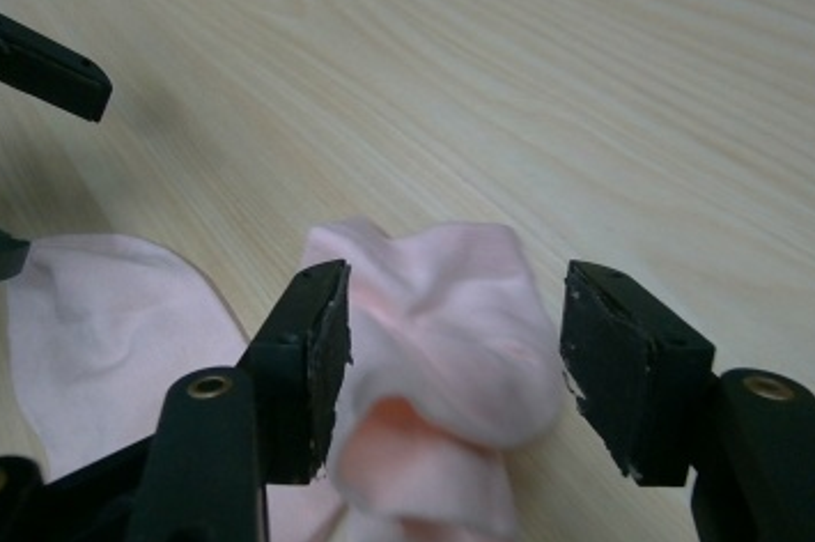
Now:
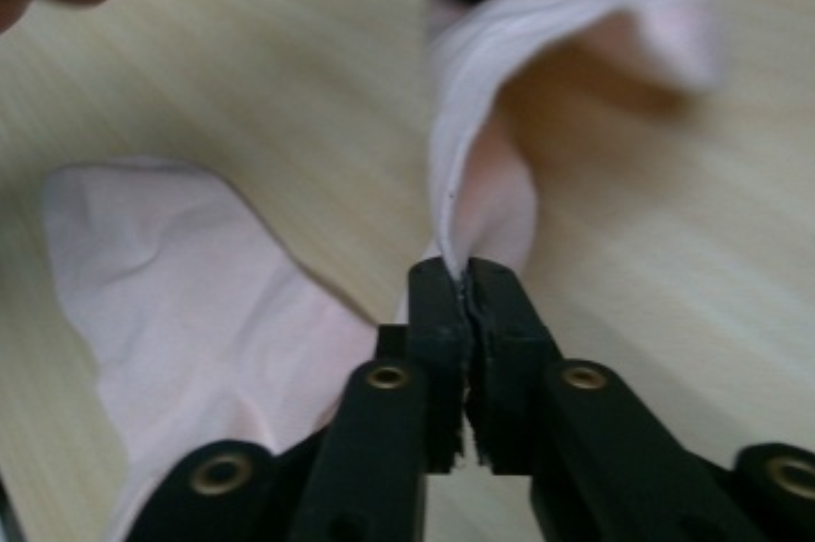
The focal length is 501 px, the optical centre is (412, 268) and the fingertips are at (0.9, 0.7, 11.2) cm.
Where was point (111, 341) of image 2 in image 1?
[67, 445]
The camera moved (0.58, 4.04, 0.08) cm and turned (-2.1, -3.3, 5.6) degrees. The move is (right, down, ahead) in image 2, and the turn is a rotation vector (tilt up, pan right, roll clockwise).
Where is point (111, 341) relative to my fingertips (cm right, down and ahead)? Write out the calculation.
Same point in image 1: (67, 445)
Lens distortion: small
Without the rotation = (67, 445) rotated by (2.1, 3.3, -5.6) degrees = (129, 448)
Parallax in y = 448 - 341 = 107 px
Pixels from centre = 448 - 268 = 180 px
Depth = (focal length * move down - pixels from centre * move ahead) / parallax = (501 * 4.04 - 180 * 0.08) / 107 = (2024.04 - 14.4) / 107 = 2009.64 / 107 = 18.8 cm
Right of the camera = (x - centre x) * depth / focal length = (111 - 412) * 18.8 / 501 = -11.3 cm
Down from the camera = (y - centre y) * depth / focal length = (341 - 268) * 18.8 / 501 = 2.7 cm
Offset = (right, down, depth) - fingertips = (-11.3, 2.7, 18.8) - (0.9, 0.7, 11.2) = (-12.2, 2.0, 7.6) cm
Is that point where the fingertips would close? no
